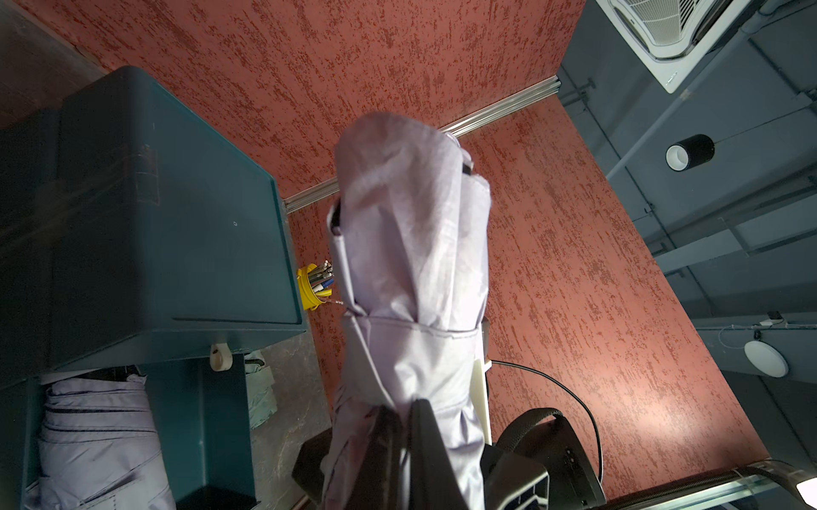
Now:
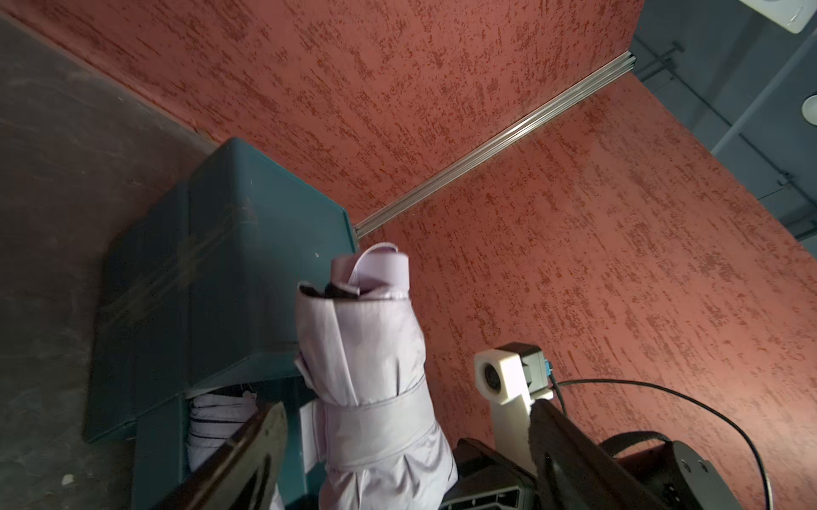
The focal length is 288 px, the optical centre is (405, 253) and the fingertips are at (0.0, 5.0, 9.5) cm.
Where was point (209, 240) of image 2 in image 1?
[86, 189]
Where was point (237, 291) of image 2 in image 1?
[125, 255]
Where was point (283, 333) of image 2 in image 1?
[187, 308]
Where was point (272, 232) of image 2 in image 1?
[178, 190]
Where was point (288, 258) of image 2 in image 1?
[196, 223]
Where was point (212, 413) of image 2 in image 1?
[81, 401]
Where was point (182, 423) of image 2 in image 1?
[31, 414]
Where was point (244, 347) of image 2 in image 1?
[131, 322]
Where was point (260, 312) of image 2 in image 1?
[156, 282]
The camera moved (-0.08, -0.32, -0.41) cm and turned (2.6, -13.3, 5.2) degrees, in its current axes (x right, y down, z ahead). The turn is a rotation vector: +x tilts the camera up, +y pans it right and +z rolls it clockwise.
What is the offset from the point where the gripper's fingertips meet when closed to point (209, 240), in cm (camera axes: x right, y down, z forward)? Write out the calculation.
Match in image 1: (86, 189)
Lens distortion: small
Without the rotation = (86, 189) rotated by (-2.6, 13.3, -5.2) degrees = (205, 234)
Parallax in y = 234 − 240 = -6 px, too small to triangulate
Depth by eye ≈ 24.4 cm
Right of the camera = (x − centre x) × depth ÷ focal length = (209 − 405) × 24.4 ÷ 288 = -16.6 cm
Down from the camera = (y − centre y) × depth ÷ focal length = (240 − 253) × 24.4 ÷ 288 = -1.1 cm
Offset = (right, down, depth) − fingertips = (-16.6, -1.1, 24.4) − (0.0, 5.0, 9.5) = (-16.6, -6.1, 14.9) cm
Between the fingers? no
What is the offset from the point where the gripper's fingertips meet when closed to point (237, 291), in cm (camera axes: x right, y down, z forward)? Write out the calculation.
Match in image 1: (125, 255)
Lens distortion: small
Without the rotation = (125, 255) rotated by (-2.6, 13.3, -5.2) degrees = (234, 285)
Parallax in y = 285 − 291 = -6 px, too small to triangulate
Depth by eye ≈ 21.6 cm
Right of the camera = (x − centre x) × depth ÷ focal length = (237 − 405) × 21.6 ÷ 288 = -12.6 cm
Down from the camera = (y − centre y) × depth ÷ focal length = (291 − 253) × 21.6 ÷ 288 = 2.9 cm
Offset = (right, down, depth) − fingertips = (-12.6, 2.9, 21.6) − (0.0, 5.0, 9.5) = (-12.6, -2.1, 12.1) cm
Between the fingers? no
